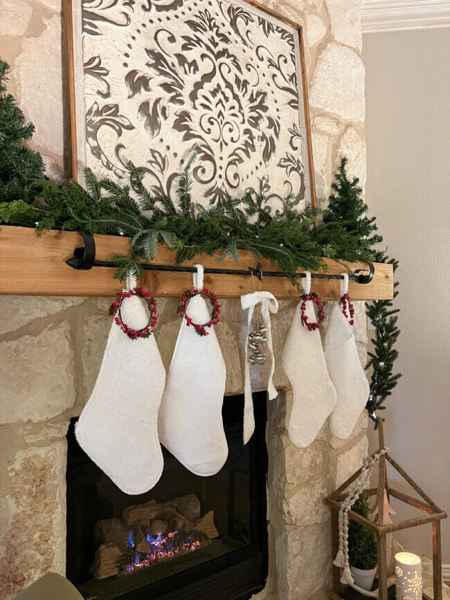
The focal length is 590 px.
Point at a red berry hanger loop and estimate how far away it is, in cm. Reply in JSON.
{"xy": [149, 306], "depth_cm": 153.1}
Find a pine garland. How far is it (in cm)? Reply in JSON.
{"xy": [382, 348], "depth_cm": 233.8}
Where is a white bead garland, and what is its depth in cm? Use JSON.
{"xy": [347, 507], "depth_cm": 206.2}
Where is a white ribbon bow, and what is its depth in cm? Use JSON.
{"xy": [271, 389], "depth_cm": 170.8}
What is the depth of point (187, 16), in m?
1.856
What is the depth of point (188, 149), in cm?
181.2
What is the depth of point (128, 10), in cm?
173.6
